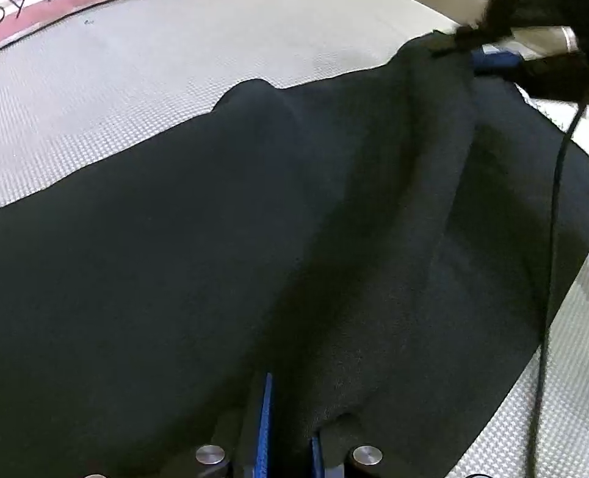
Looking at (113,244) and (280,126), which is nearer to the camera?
(113,244)

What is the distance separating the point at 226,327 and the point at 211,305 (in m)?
0.010

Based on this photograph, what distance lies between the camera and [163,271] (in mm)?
143

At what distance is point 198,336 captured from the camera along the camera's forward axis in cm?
13.1

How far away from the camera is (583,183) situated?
0.243 metres

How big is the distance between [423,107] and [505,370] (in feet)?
0.526

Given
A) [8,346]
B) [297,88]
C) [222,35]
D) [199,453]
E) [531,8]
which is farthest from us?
[222,35]

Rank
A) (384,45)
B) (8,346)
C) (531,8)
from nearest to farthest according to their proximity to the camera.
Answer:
(8,346) → (531,8) → (384,45)

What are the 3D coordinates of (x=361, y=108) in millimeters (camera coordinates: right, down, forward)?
(42, -84, 226)

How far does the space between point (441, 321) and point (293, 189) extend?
0.091 m

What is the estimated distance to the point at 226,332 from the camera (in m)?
0.133

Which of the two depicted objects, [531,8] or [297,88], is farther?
[297,88]

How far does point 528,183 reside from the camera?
0.733ft

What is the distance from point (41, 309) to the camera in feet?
0.410

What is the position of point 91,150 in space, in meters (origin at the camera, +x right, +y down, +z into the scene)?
(-0.113, -0.053, 0.187)

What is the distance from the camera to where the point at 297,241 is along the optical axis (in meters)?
0.160

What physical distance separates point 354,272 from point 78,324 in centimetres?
11.3

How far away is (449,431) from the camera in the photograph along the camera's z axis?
4.83 inches

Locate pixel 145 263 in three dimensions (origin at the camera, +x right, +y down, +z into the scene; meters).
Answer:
(-0.060, 0.009, 0.144)

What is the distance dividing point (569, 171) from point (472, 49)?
0.134m

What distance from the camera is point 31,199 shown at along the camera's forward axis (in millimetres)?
154

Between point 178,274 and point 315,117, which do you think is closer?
point 178,274

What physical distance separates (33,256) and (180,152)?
89mm
